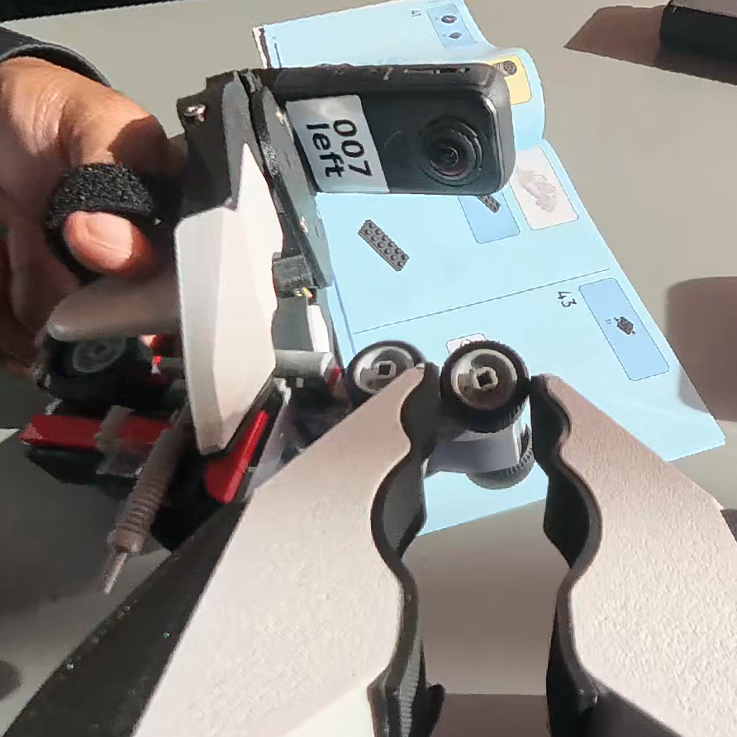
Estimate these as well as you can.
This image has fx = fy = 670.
how much farther the surface at 704,196 is than the surface at 165,284	11.0 cm
viewer distance to the surface at 539,669	18.4 cm
lens-to-surface at 96,119 distance	22.1 cm
